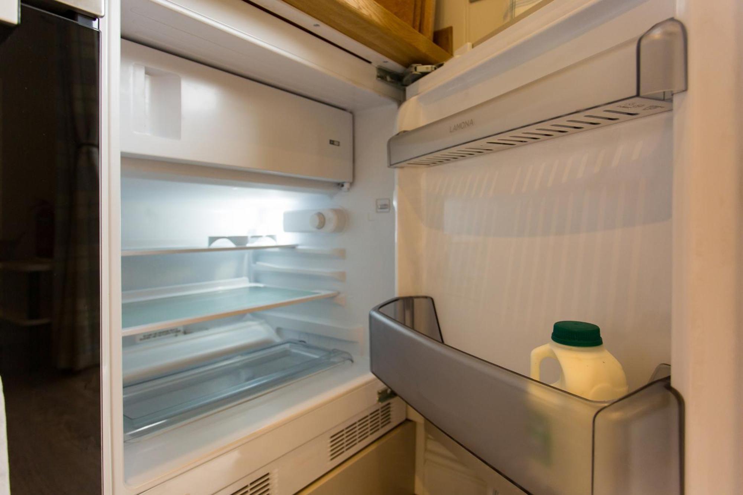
(1) Can you estimate how far the green bottle cap at 576,334 is from point 32,12? (Unit: mm) No need to be exact. Number only.
Solution: 542
(2) which one closer to camera, point 575,282 or point 65,139?
Solution: point 65,139
(3) Determine the distance from the white plastic milk jug at 581,362 to point 653,154. (Unit: mm) No need to be exact. Number only.
Solution: 195
(4) At what distance from the camera does the white plastic milk jug appear? (Unit: mm) No need to be exact. Number only.
Solution: 393
(5) For this image, determine the depth of point 32,12. (Unit: mm) No need to be exact. Number only.
Solution: 376
(6) What's the spatial distance between point 65,139 and point 575,282? (Unit: mm) No need to be exact. Number only.
Solution: 500
(7) If I'm looking through this camera, how far away is point 653,154? (Unit: mm) No need to be exact. Number only.
Solution: 399
(8) Camera-to-green bottle cap range? (Unit: mm) No need to be exact. Number only.
Solution: 399
